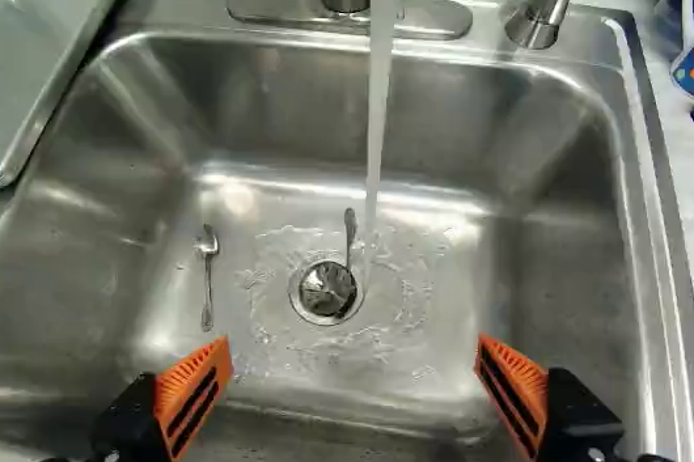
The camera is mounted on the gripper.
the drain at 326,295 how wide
Width-wise, the drain at 326,295 comes in at 10.2 centimetres.

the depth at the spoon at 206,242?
The distance between the lens and the spoon at 206,242 is 47.5 centimetres.

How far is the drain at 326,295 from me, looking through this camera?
The drain at 326,295 lies at roughly 47.1 centimetres from the camera.

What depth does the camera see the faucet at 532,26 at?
The faucet at 532,26 sits 30.7 centimetres from the camera.

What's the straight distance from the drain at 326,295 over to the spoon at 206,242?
The drain at 326,295 and the spoon at 206,242 sit about 20.0 centimetres from each other.

